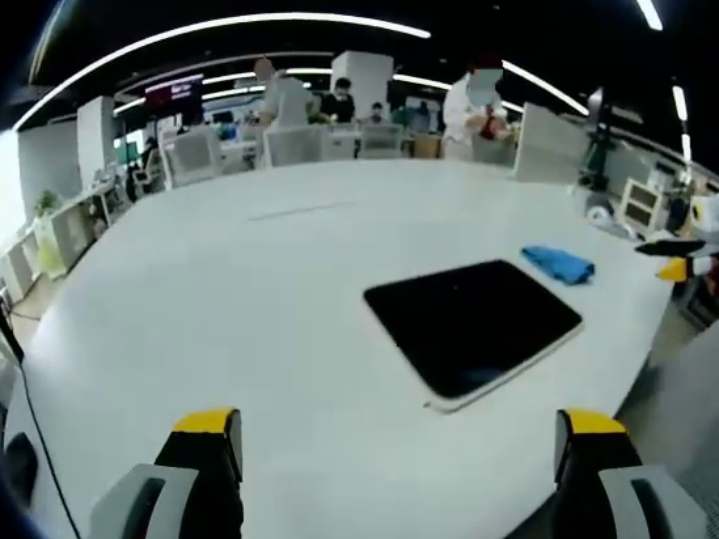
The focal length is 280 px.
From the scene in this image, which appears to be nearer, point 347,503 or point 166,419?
point 347,503

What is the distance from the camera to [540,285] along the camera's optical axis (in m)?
0.315

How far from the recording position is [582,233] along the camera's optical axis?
0.543m

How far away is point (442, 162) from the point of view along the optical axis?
1.243m

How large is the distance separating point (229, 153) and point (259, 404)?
267.2 cm

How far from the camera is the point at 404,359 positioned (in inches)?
8.69

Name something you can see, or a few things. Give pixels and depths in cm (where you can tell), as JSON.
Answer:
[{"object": "white desk", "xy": [258, 312], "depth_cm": 28.1}, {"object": "blue cleaning cloth", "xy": [559, 262], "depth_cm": 35.2}, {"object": "mirror", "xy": [473, 329]}]

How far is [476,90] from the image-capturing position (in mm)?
1308

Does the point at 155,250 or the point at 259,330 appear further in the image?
the point at 155,250

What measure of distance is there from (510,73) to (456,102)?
4.919 meters

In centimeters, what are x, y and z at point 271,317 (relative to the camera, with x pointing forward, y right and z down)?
(27.3, -9.1, 4.8)

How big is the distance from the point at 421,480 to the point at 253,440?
117 millimetres

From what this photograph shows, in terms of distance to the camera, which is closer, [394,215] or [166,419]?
[166,419]

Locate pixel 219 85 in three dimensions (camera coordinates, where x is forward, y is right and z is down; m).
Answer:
(4.645, -3.256, -4.149)

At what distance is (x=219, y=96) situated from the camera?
481.9 cm

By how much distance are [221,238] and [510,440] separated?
495 mm

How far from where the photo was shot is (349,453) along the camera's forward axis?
0.154 meters

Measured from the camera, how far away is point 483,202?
666 mm
